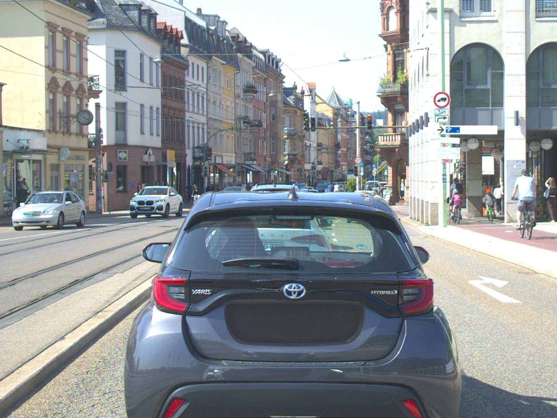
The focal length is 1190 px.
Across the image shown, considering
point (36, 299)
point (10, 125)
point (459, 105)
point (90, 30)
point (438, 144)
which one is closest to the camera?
point (36, 299)

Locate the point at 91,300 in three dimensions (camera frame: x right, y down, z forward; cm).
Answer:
(-234, 113, 1490)

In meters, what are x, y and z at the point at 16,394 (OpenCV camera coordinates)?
(-1.79, 1.26, 8.18)

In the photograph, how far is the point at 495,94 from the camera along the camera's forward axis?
148ft

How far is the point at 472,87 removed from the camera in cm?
4497

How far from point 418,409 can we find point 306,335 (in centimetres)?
66

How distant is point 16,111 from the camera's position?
67062 mm

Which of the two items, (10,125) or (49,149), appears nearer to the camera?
(10,125)

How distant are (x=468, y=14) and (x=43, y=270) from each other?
27599 millimetres

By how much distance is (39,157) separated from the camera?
66970mm

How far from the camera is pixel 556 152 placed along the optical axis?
53696 mm

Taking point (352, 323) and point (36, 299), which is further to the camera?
point (36, 299)

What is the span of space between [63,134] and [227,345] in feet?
208

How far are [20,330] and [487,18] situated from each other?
35214 millimetres

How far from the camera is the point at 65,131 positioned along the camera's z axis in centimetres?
6838

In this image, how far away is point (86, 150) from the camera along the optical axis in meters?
72.1

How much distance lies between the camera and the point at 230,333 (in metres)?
5.91

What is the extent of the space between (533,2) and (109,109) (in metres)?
39.8

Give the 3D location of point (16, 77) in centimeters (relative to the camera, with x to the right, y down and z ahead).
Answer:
(-1465, -733, 6695)

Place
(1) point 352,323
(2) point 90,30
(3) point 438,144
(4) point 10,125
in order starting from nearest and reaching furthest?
1. (1) point 352,323
2. (3) point 438,144
3. (4) point 10,125
4. (2) point 90,30

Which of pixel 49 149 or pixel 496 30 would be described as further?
pixel 49 149

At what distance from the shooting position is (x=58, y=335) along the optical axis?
37.1ft

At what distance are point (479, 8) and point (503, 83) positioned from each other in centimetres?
676
